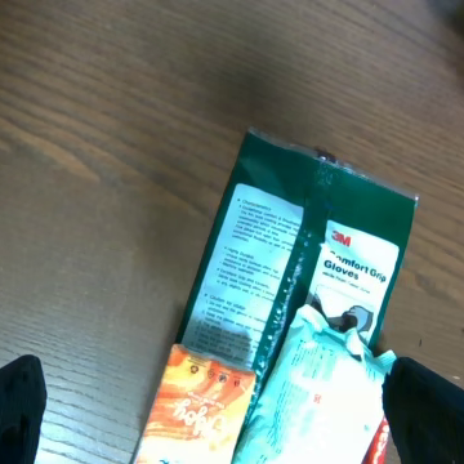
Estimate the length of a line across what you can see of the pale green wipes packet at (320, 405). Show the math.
Real span ≈ 7.4 cm
Endpoints: (266, 381), (376, 430)
Span in pixels = √((376 - 266)² + (430 - 381)²) = 120 px
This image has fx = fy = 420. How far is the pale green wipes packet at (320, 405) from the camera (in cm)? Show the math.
Distance from the camera = focal length · real span / span in pixels = 420 · 7.4 / 120 = 25.9 cm
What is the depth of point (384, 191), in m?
0.311
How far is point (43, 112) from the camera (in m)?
0.278
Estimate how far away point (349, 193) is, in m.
0.303
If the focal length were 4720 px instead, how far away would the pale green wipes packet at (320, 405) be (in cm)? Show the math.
Distance from the camera = focal length · real span / span in pixels = 4720 · 7.4 / 120 = 291.1 cm
